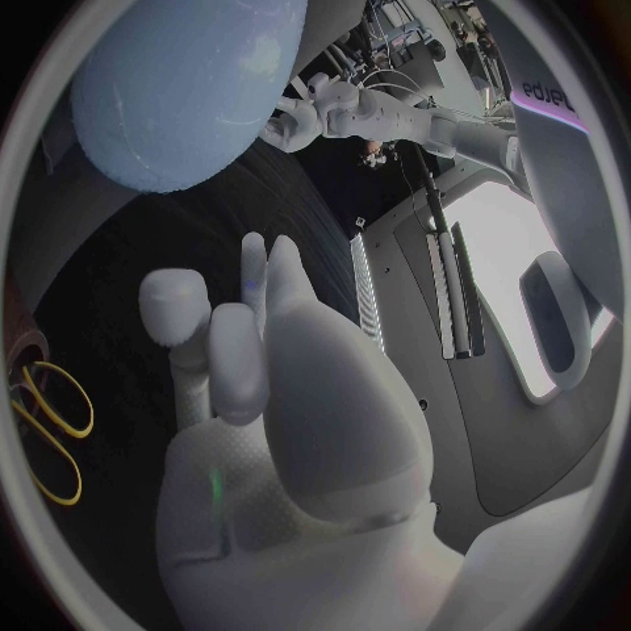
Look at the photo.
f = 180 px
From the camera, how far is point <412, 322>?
1.57 meters
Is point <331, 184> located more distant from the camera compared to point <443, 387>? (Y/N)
Y
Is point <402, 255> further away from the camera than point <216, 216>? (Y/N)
Y
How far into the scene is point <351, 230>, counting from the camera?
3.06 meters
